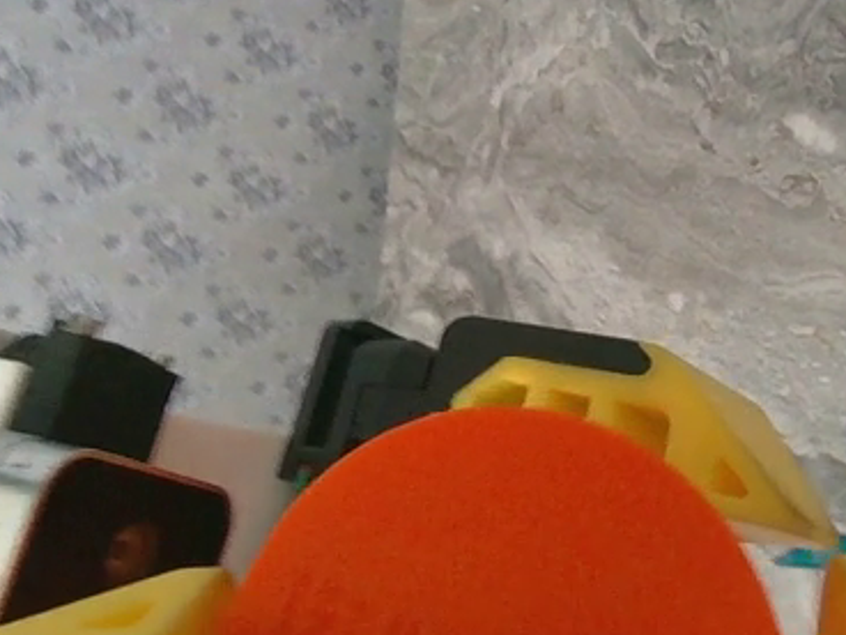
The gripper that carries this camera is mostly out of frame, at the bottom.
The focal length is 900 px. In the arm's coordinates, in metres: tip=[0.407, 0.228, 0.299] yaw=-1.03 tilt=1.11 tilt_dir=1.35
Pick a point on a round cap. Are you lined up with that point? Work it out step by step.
Round cap: pixel (506, 622)
Going straight down, the gripper lands at: (530, 605)
Gap right in the image ≈ 0.016 m, ignoring height (the point only appears left of the landing spot because of the viewpoint)
Gap up in the image ≈ 0.002 m
Image right, in the arm's axes = (cos(yaw), sin(yaw)) = (cos(-1.03), sin(-1.03)) = (0.515, -0.857)
Image up, in the arm's axes = (-sin(yaw), cos(yaw)) = (0.857, 0.515)
Move = gap right × image right + gap up × image up = 0.016 × (0.515, -0.857) + 0.002 × (0.857, 0.515) = (0.010, -0.013) m
New position = tip + move = (0.407, 0.228) + (0.010, -0.013) = (0.417, 0.215) m
Distance to move = √(0.010² + (-0.013)²) = 0.016 m
Lined up (within 0.02 m)? 0.016 < 0.02, so yes
